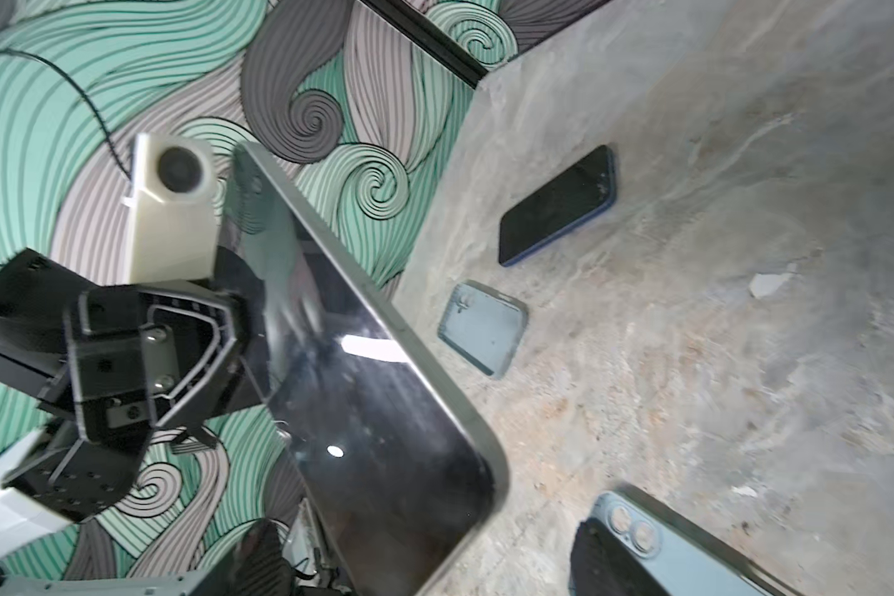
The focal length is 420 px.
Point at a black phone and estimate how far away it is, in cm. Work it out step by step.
Location: (583, 190)
Endpoints: (499, 250), (616, 168)
Apparent size = √((616 - 499)² + (250 - 168)²) = 143 px
Real size ≈ 14.5 cm
Depth = focal length × real size / apparent size = 420 × 14.5 / 143 = 42.6 cm
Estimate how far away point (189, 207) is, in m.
0.221
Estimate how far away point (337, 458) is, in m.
0.121
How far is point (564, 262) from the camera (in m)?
0.409
